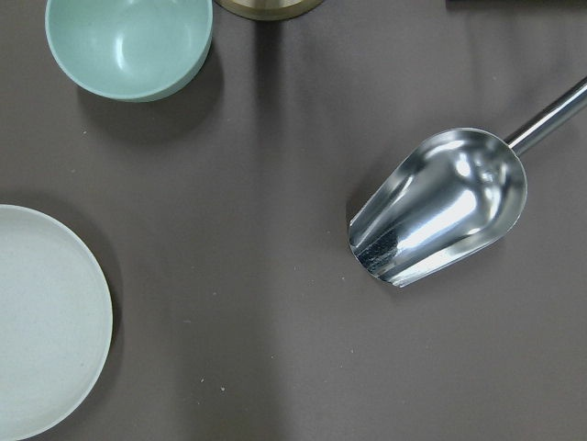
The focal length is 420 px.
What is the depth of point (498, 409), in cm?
36.3
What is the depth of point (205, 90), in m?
0.387
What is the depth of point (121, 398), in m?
0.372
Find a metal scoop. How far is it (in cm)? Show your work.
Location: (441, 207)
Endpoints: (452, 129), (504, 234)
Size in pixels = sqrt((504 - 452)^2 + (234 - 129)^2) = 117 px
Real size ≈ 9.4 cm
Distance = focal length * real size / size in pixels = 420 * 9.4 / 117 = 33.7 cm
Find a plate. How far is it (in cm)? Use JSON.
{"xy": [37, 322], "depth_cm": 37.6}
